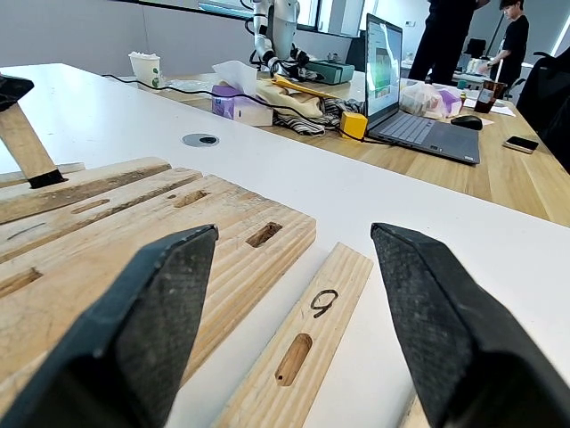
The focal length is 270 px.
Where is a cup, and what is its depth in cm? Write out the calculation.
Location: (145, 64)
Opposite edges: (133, 70), (159, 70)
Apparent size = 159 − 133 = 26 px
Actual size ≈ 6.4 cm
Depth = focal length × actual size / apparent size = 270 × 6.4 / 26 = 66.5 cm
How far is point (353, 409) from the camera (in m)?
0.147
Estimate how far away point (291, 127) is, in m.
0.600
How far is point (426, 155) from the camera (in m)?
0.530
